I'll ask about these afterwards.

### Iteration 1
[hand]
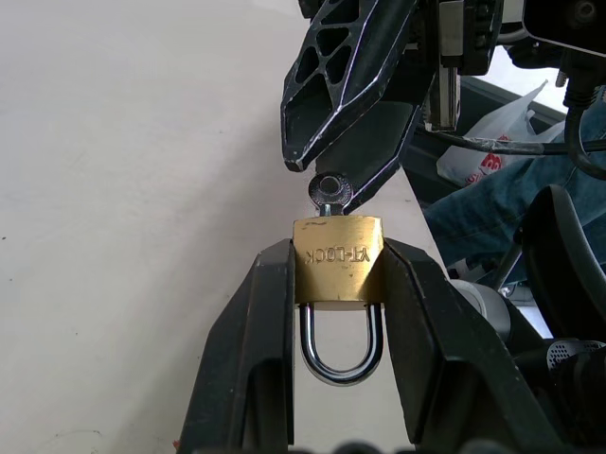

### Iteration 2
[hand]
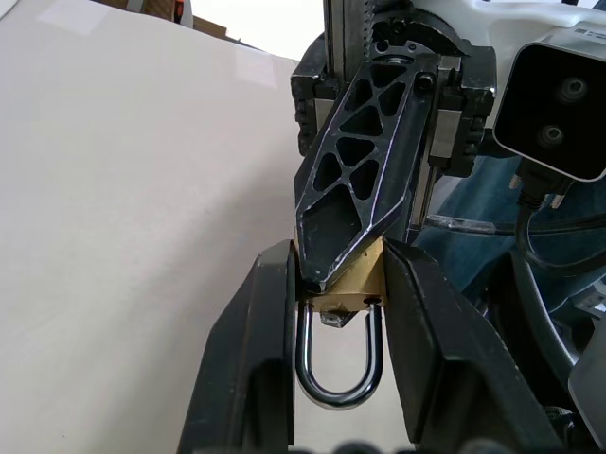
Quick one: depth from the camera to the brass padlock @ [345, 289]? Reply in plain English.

The distance from the camera to the brass padlock @ [345, 289] comes out to 9.2 cm.

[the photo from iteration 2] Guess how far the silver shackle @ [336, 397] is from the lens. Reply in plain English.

The distance between the lens and the silver shackle @ [336, 397] is 8.6 cm.

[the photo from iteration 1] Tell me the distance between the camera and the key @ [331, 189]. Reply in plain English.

The key @ [331, 189] has a depth from the camera of 10.1 cm.

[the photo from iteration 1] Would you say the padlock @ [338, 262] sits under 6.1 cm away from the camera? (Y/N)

N

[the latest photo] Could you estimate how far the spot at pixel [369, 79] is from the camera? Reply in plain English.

The distance from the camera to the spot at pixel [369, 79] is 10.6 cm.

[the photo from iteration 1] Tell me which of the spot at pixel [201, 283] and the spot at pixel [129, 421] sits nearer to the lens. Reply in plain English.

Between the spot at pixel [201, 283] and the spot at pixel [129, 421], the one closer to the camera is the spot at pixel [129, 421].

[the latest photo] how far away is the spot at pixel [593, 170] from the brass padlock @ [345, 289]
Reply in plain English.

The brass padlock @ [345, 289] and the spot at pixel [593, 170] sit about 10.5 cm from each other.

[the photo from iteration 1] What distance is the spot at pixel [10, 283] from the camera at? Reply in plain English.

Relative to the camera, the spot at pixel [10, 283] sits at a depth of 17.4 cm.

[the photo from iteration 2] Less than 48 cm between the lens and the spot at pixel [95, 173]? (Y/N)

Y

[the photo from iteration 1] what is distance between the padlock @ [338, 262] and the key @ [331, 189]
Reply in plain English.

From the padlock @ [338, 262] to the key @ [331, 189] it is 2.3 cm.

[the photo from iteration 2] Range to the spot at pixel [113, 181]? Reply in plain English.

The distance between the lens and the spot at pixel [113, 181] is 29.4 cm.

